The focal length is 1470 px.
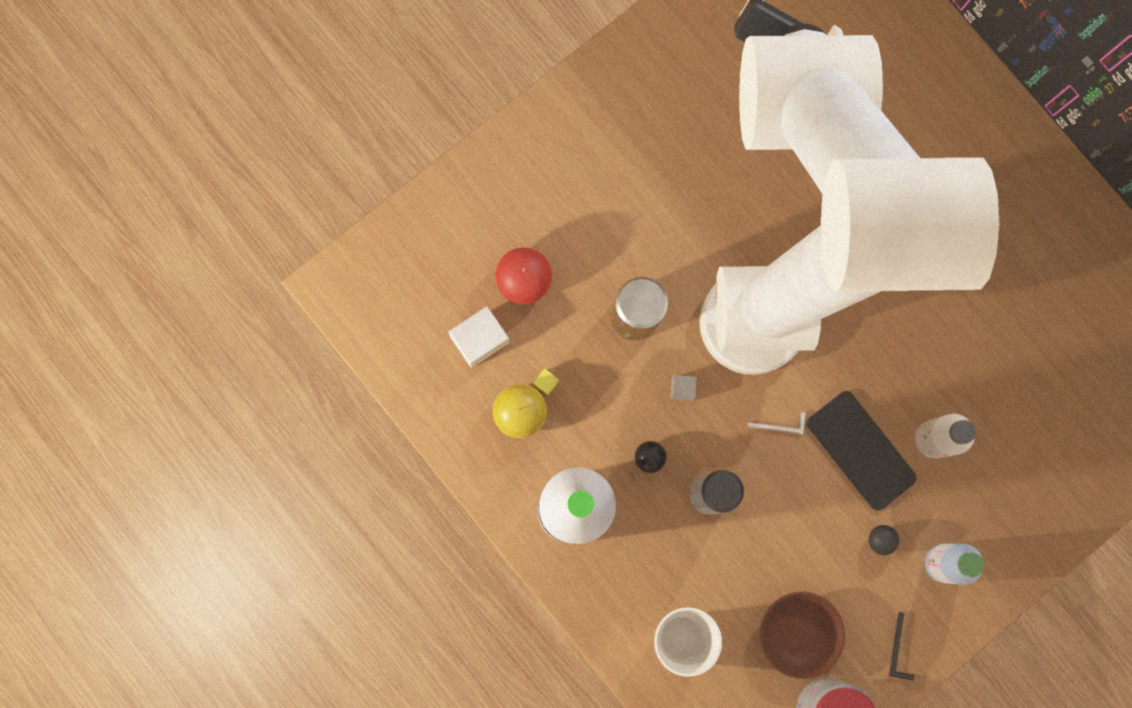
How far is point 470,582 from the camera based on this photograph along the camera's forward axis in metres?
2.762

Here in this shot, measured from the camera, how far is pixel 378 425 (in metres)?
2.794

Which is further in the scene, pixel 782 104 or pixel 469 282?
pixel 469 282

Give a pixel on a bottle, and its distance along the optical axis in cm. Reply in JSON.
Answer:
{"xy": [954, 564], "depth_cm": 184.4}

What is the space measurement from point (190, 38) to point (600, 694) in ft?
4.893

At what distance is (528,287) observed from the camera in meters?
1.910

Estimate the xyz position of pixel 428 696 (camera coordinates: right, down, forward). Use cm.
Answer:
(-25.6, 63.5, 273.3)

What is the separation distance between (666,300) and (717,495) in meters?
0.253

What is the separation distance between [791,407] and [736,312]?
22.4 cm

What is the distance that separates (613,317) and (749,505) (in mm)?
309

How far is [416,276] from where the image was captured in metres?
1.972

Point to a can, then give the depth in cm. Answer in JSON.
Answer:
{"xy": [716, 492], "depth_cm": 181.4}

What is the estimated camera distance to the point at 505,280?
6.278 feet

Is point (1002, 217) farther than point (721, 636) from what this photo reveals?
Yes

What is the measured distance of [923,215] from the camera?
1138mm

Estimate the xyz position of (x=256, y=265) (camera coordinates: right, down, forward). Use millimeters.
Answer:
(-596, -171, 2825)

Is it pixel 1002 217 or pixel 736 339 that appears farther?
pixel 1002 217

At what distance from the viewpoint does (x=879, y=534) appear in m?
1.912

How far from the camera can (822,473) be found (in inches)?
77.00
